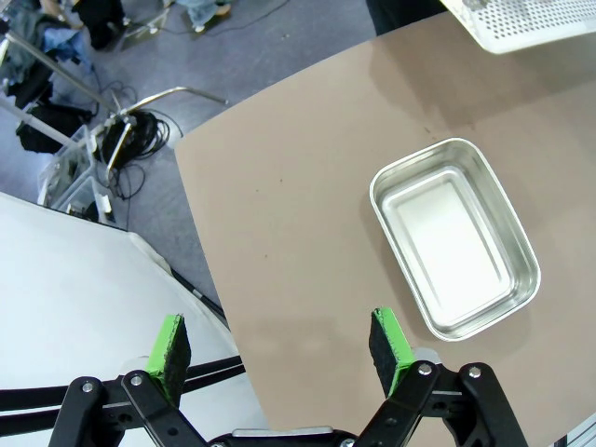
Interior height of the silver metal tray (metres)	0.05
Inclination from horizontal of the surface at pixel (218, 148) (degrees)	0
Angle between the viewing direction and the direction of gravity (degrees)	20
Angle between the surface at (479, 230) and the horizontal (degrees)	2
